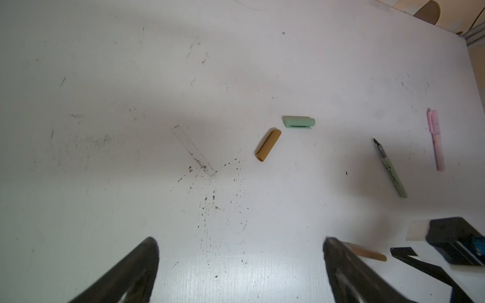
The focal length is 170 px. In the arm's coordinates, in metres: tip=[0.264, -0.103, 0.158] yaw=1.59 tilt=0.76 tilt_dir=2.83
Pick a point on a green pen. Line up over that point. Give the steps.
Green pen: pixel (390, 169)
Spot straight below the gripper: (208, 218)
Gap right in the picture ≈ 0.346 m
Gap up in the picture ≈ 0.074 m
Picture right, in the arm's axes = (cos(yaw), sin(yaw)) = (cos(1.59), sin(1.59)) = (-0.019, 1.000)
Picture up, in the arm's axes = (-sin(yaw), cos(yaw)) = (-1.000, -0.019)
Move = gap right * picture right + gap up * picture up = 0.346 * (-0.019, 1.000) + 0.074 * (-1.000, -0.019) = (-0.081, 0.345) m
New position = tip + move = (0.264, -0.103) + (-0.081, 0.345) = (0.183, 0.242) m
Length of the move = sqrt((-0.081)^2 + 0.345^2) = 0.354 m
Lined up already (within 0.02 m)? 0.354 >= 0.02, so no
